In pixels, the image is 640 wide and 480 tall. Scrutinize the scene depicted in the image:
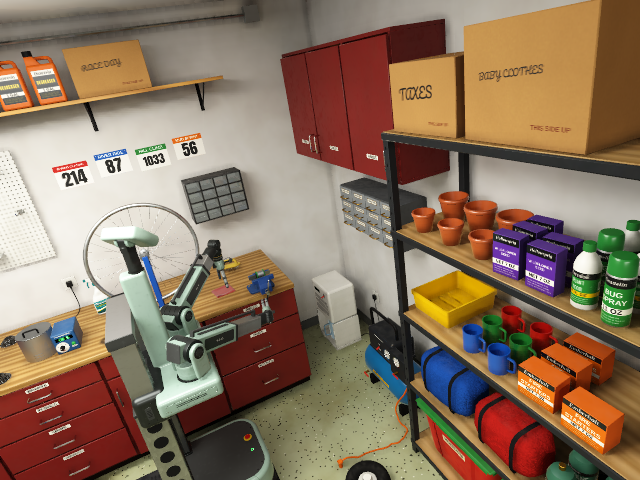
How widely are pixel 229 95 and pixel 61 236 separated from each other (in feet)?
4.847

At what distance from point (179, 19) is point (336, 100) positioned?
1.228m

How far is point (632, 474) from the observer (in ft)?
3.876

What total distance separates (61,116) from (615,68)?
9.174 ft

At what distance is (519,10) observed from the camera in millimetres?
1523

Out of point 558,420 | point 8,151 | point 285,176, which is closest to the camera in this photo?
point 558,420

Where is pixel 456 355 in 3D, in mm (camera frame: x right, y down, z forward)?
(578, 489, 1750)

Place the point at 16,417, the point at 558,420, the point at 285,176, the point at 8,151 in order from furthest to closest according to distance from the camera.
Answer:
the point at 285,176 → the point at 8,151 → the point at 16,417 → the point at 558,420

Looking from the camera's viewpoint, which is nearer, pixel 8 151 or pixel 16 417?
pixel 16 417

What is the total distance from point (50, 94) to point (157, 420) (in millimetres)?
1823

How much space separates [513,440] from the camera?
64.61 inches

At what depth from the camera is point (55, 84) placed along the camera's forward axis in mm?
2265

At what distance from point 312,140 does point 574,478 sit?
223.3cm

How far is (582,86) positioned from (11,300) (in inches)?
128.50

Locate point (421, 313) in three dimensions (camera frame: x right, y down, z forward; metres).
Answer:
(0.503, 0.365, 2.049)

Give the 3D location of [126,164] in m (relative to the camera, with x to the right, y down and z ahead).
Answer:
(-1.299, -0.507, 2.774)

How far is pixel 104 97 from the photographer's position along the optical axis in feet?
7.723

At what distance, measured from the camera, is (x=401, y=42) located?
1.794m

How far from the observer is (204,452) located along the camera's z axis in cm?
239.0

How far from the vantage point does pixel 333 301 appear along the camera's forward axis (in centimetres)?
328.1

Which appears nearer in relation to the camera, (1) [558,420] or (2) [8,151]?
(1) [558,420]

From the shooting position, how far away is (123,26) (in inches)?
100.06

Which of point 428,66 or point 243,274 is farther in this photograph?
point 243,274
